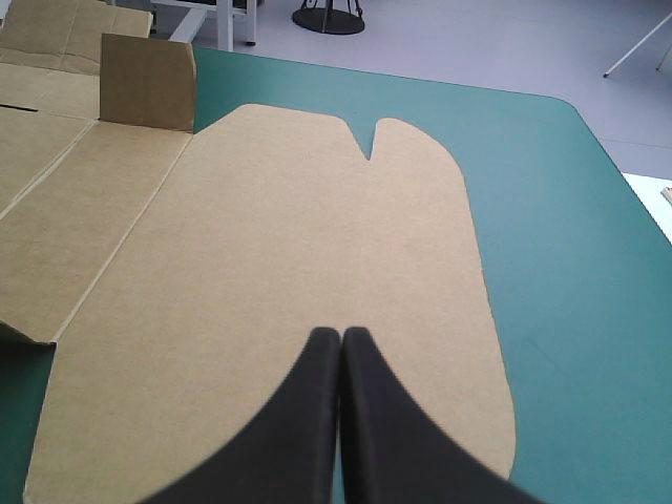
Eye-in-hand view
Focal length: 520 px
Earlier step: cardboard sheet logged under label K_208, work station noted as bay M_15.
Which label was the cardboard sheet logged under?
Label K_208
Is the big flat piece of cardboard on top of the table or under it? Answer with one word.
On
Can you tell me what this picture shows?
A large unfolded piece of brown cardboard lies on a green tabletop, with a dark pointed gripper reaching in from the bottom and a grey floor behind.
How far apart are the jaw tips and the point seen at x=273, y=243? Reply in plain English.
Straight-line range from the fingertips to the point seen at x=273, y=243: 0.298 m.
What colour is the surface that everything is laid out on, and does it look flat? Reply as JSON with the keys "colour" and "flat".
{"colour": "green", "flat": true}
